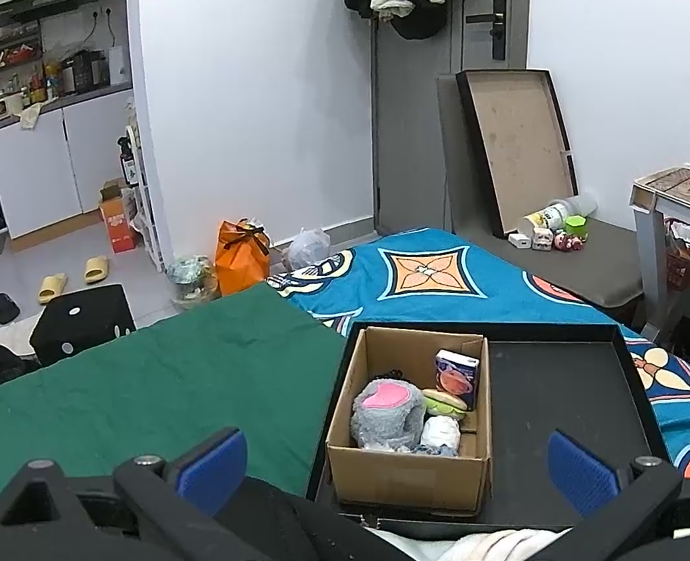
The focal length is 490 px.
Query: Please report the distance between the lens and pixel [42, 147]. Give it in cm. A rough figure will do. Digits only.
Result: 226
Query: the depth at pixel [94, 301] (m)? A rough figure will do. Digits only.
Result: 1.36
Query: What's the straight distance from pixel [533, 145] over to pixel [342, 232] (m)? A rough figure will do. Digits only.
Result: 1.07
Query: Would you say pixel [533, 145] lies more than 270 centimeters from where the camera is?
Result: No.
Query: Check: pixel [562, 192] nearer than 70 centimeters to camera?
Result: No.
